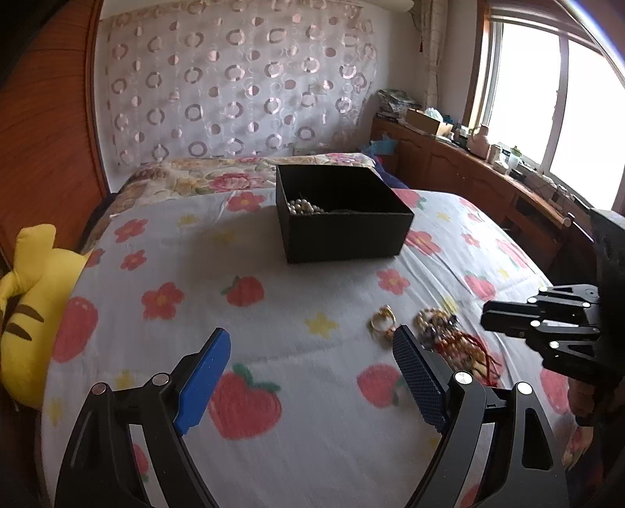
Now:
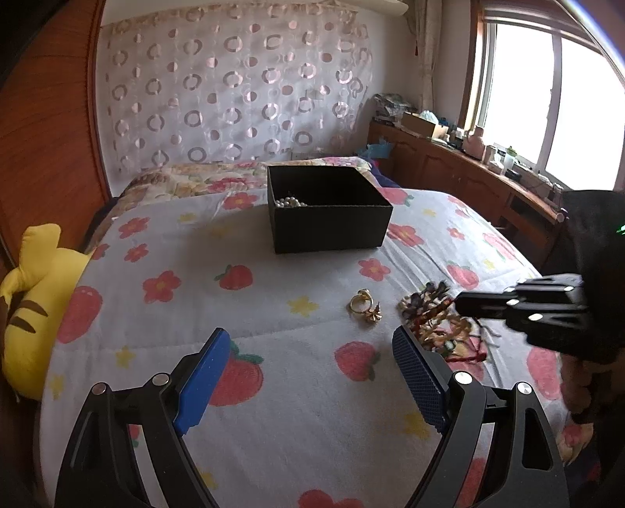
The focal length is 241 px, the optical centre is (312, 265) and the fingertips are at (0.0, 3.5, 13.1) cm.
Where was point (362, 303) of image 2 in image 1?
[383, 321]
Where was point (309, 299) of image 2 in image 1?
[327, 316]
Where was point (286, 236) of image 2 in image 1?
[300, 244]
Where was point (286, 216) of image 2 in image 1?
[302, 223]
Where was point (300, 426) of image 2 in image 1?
[323, 459]
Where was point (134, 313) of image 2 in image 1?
[133, 332]
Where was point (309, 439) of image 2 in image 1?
[333, 473]
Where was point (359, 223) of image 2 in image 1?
[379, 231]
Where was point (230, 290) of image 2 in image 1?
[239, 306]
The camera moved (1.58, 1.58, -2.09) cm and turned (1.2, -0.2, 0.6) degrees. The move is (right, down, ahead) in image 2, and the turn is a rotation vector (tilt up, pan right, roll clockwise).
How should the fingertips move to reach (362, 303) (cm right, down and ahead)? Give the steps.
Same point in image 1: (383, 321)
Lens distortion: too large to triangulate
Estimated depth ≈ 21.0 cm
Right of the camera ≈ 4.5 cm
Down from the camera ≈ 3.4 cm
Offset = (right, down, depth) − fingertips = (4.5, 3.4, 21.0) − (0.0, 3.5, 13.1) = (4.5, -0.1, 7.9) cm
Between the fingers? no
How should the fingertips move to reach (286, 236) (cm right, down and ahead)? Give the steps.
Same point in image 1: (300, 244)
Lens distortion: small
With the camera's turn undone = (300, 244) rotated by (-1.2, 0.2, -0.6) degrees = (301, 249)
Shift in x = 301 − 286 = 15 px
Pixels from centre = 301 − 312 = -11 px
Depth = (focal length × move right − pixels from centre × move ahead) / shift = (241 × 1.58 − (-11) × (-2.09)) / 15 = (380.78 − 22.99) / 15 = 357.79 / 15 = 23.9 cm
Right of the camera = (x − centre x) × depth / focal length = (286 − 312) × 23.9 / 241 = -2.6 cm
Down from the camera = (y − centre y) × depth / focal length = (236 − 265) × 23.9 / 241 = -2.9 cm
Offset = (right, down, depth) − fingertips = (-2.6, -2.9, 23.9) − (0.0, 3.5, 13.1) = (-2.6, -6.4, 10.8) cm
Between the fingers? no
